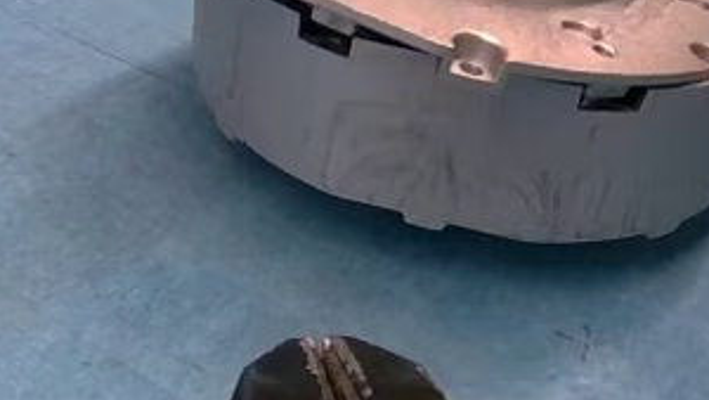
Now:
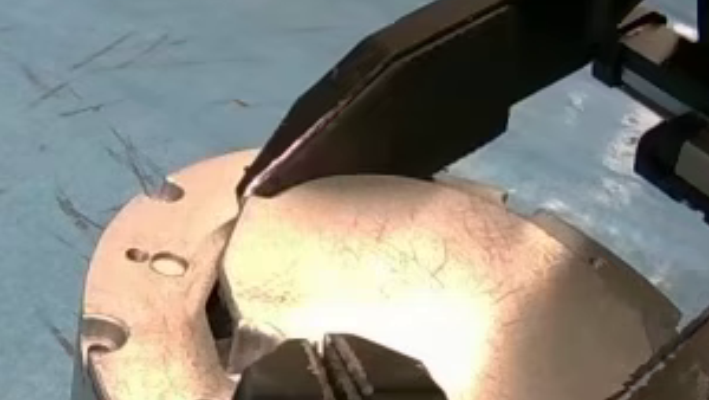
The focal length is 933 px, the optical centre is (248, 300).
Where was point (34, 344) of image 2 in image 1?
hidden
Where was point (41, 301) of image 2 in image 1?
out of view
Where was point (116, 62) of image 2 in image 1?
out of view
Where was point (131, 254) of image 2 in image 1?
moved
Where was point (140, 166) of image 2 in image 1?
out of view
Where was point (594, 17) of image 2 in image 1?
out of view
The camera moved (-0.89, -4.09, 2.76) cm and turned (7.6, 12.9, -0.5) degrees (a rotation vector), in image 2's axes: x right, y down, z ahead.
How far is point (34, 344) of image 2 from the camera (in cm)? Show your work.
In image 1: hidden, so can't triangulate
Depth ≈ 16.2 cm
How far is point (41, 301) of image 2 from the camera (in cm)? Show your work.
In image 1: out of view, so can't triangulate
Depth ≈ 17.2 cm
